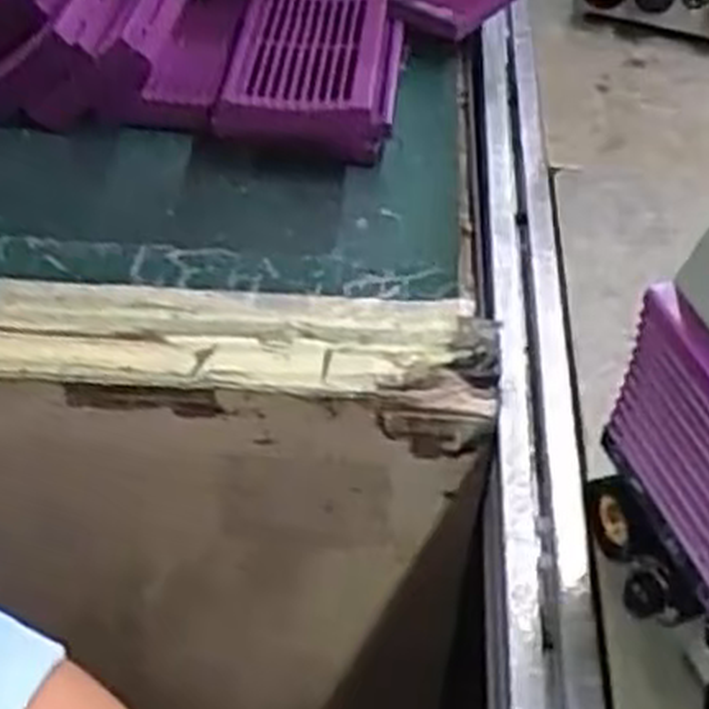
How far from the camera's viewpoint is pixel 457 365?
0.564 meters

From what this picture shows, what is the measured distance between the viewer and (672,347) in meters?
0.397

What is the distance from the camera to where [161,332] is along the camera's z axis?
580 mm

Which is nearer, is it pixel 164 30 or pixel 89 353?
pixel 89 353

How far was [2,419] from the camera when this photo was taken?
57.9 cm

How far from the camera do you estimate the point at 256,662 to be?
736 mm

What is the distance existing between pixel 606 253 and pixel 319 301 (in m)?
0.185

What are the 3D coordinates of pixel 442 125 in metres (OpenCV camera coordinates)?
(0.057, -0.146, 0.716)

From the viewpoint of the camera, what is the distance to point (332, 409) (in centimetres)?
56.5

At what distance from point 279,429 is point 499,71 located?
1.184 ft

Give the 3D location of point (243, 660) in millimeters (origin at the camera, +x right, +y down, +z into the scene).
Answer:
(-73, 202, 737)

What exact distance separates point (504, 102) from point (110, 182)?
0.912 ft

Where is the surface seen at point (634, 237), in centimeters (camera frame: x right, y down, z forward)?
(17.3, -7.3, 68.3)

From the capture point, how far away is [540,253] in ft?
2.218

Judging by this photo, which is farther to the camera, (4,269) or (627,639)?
(4,269)

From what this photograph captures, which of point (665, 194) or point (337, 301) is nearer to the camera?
point (337, 301)

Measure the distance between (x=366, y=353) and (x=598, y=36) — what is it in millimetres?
430

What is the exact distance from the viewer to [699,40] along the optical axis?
2.759ft

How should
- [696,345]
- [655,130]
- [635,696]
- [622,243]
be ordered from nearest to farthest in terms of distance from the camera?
[696,345]
[635,696]
[622,243]
[655,130]

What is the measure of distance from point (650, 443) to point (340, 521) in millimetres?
243

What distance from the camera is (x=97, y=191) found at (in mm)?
682

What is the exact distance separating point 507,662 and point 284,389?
0.176m

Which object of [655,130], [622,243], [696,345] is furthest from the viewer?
[655,130]
